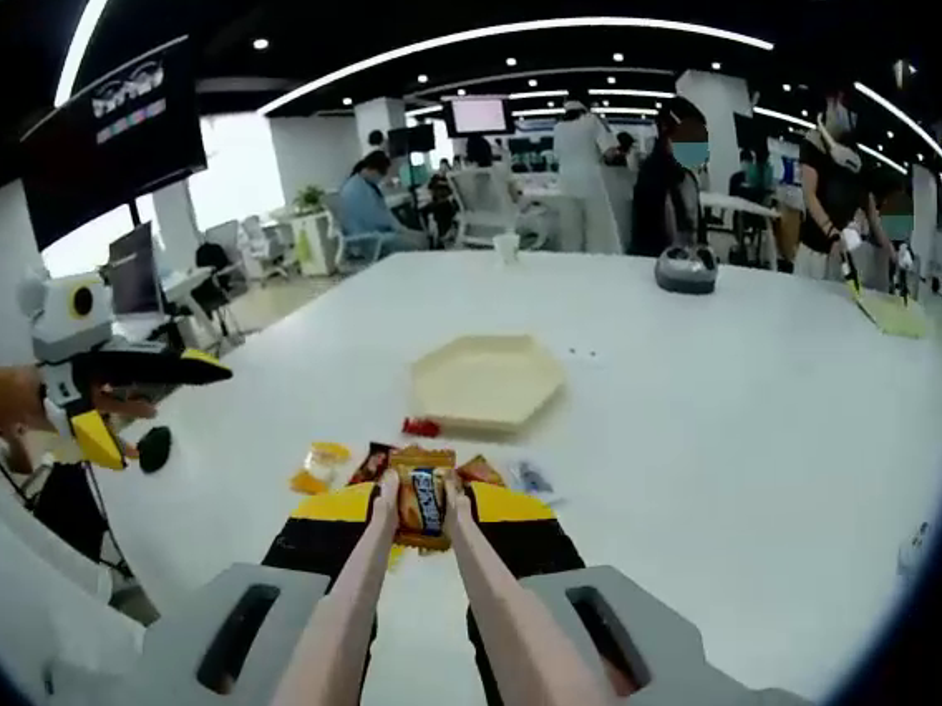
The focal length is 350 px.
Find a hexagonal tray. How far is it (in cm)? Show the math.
Pixel: (488, 382)
Endpoints: (410, 385), (564, 385)
Span in pixels = 564 − 410 = 154 px
Actual span ≈ 21.0 cm
Distance from the camera = focal length × actual span / span in pixels = 350 × 21.0 / 154 = 47.7 cm
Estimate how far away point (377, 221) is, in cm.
244.8
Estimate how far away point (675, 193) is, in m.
0.947
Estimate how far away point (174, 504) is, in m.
0.324
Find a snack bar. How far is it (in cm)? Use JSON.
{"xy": [420, 501], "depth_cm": 11.3}
